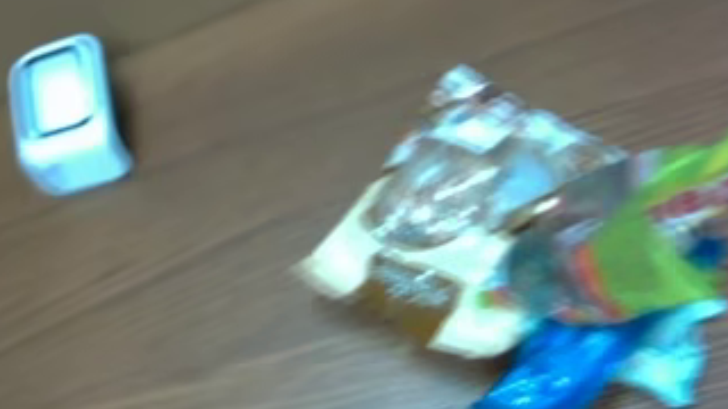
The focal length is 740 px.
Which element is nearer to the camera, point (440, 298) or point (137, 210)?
point (440, 298)

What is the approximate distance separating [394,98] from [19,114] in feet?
1.140

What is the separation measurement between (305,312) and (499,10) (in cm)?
32.4

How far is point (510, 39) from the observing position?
670 mm

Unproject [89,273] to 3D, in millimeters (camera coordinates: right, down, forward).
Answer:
(-248, 63, 638)

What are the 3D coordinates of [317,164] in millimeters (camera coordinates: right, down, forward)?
(-43, -35, 645)

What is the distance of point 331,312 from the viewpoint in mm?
578

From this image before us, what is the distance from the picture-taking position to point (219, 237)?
0.630 m

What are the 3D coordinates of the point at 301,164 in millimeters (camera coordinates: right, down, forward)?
(-57, -35, 649)

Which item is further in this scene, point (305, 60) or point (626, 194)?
point (305, 60)

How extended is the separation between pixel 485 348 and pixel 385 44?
31.5 cm

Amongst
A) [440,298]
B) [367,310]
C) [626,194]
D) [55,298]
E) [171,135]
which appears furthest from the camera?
[171,135]

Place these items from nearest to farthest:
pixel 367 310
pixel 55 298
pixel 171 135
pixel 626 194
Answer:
pixel 626 194 → pixel 367 310 → pixel 55 298 → pixel 171 135

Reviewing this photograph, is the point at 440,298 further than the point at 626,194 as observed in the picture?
Yes

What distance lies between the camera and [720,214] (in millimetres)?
559

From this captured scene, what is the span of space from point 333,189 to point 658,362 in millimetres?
271

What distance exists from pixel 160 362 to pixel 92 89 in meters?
0.254

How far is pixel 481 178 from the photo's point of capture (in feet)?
1.870

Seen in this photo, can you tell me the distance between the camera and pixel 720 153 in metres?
0.426

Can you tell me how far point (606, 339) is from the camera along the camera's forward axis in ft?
1.567

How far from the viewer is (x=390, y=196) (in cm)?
57.7

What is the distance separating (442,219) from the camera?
1.852 feet

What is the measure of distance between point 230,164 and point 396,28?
0.201 meters
